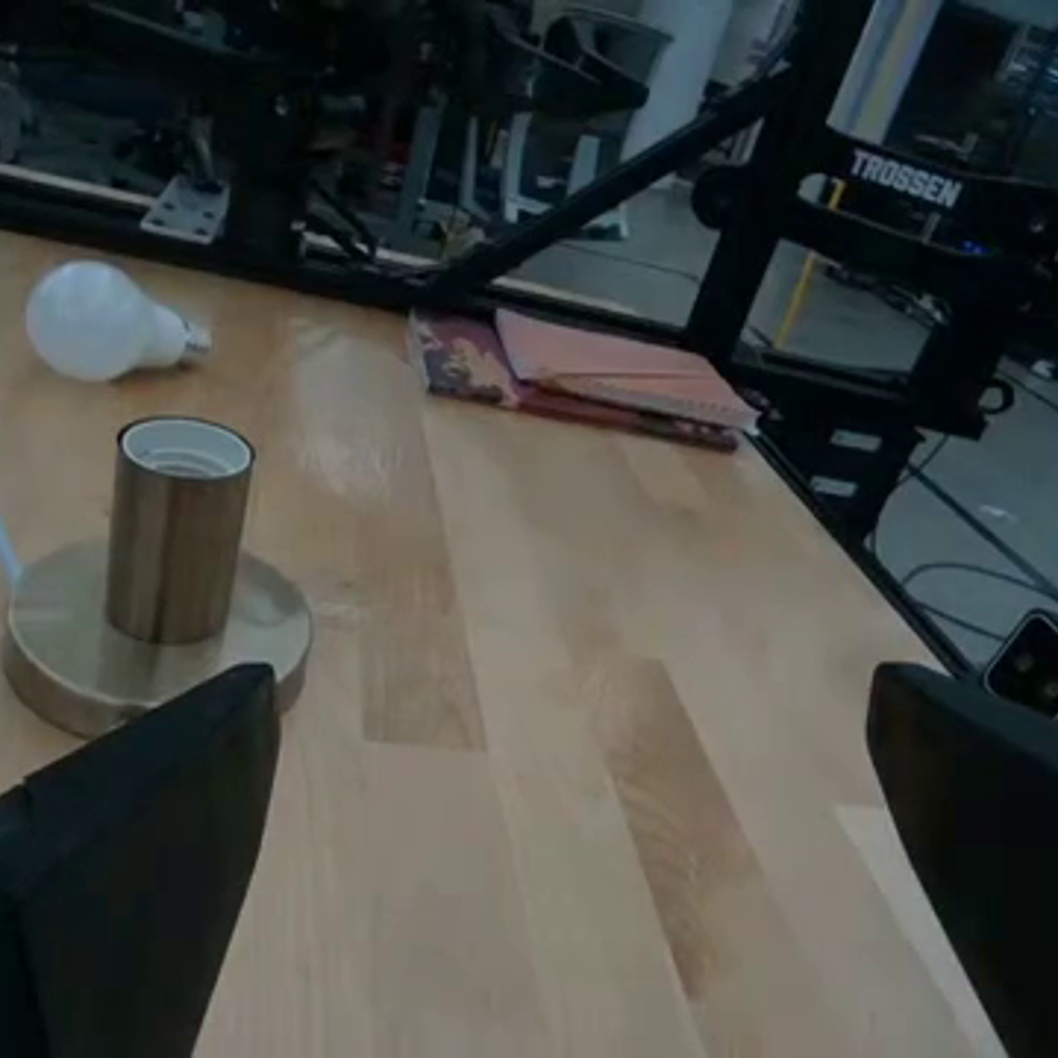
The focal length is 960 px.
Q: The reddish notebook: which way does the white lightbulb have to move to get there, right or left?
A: right
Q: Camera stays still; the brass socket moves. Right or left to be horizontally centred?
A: right
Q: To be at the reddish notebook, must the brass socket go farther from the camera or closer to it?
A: farther
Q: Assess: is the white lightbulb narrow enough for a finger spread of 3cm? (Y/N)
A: N.
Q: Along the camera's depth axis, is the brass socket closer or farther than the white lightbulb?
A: closer
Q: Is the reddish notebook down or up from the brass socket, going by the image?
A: up
